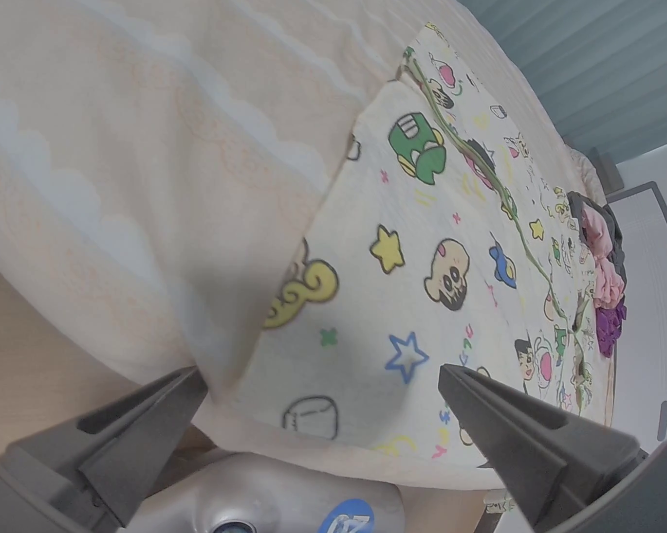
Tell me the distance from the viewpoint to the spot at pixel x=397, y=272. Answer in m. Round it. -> 0.11 metres
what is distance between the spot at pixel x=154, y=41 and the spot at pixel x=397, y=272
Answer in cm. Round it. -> 16 centimetres
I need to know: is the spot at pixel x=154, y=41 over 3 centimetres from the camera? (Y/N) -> Y
